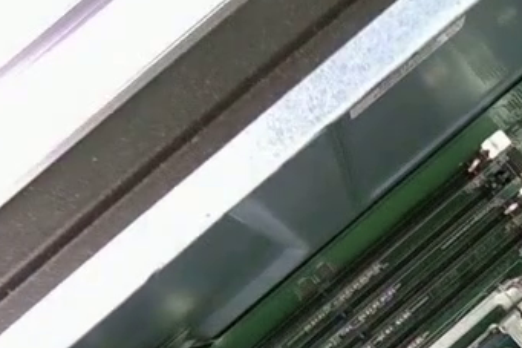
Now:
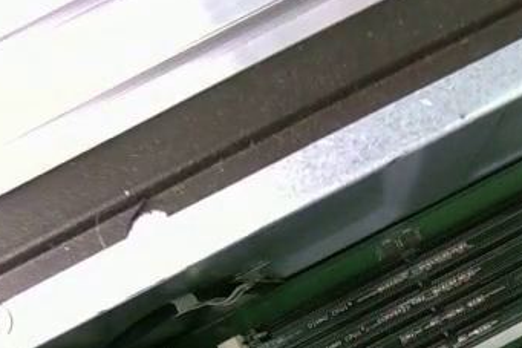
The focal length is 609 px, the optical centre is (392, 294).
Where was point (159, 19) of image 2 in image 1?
[37, 110]
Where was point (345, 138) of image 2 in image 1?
[100, 264]
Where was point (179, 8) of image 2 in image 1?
[54, 95]
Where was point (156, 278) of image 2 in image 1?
out of view
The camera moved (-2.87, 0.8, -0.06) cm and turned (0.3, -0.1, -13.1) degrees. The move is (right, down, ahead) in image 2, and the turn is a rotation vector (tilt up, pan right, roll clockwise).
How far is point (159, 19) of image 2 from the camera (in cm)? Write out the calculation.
In image 1: (37, 110)
Lens distortion: too large to triangulate
Depth by eye ≈ 24.8 cm
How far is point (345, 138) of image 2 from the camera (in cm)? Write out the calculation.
In image 1: (100, 264)
Lens distortion: small
With the camera's turn undone = (100, 264) rotated by (-0.3, 0.1, 13.1) degrees = (115, 202)
Shift in x = 115 - 345 = -230 px
Pixels from centre = 115 - 392 = -277 px
Depth = (focal length · move right - pixels from centre · move ahead) / shift = (609 · (-2.87) - (-277) · (-0.06)) / (-230) = (-1747.83 - 16.62) / (-230) = -1764.45 / (-230) = 7.7 cm
